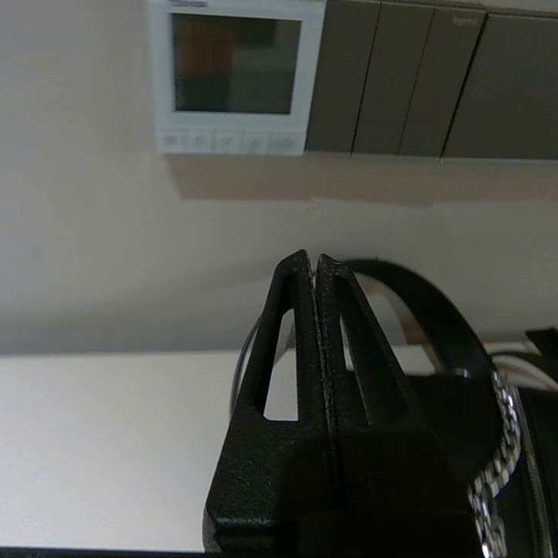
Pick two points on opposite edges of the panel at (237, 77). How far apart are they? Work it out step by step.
Physical span ≈ 8.4 cm
Opposite edges: (152, 77), (313, 77)
Span in the image = 313 - 152 = 161 px
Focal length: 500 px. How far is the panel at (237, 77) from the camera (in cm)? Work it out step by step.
Depth = focal length · physical span / span in the image = 500 · 8.4 / 161 = 26.1 cm
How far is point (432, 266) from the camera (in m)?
0.395
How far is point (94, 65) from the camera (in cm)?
26.8
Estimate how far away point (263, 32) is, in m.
0.248
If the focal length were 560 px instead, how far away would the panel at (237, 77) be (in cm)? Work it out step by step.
Depth = focal length · physical span / span in the image = 560 · 8.4 / 161 = 29.2 cm
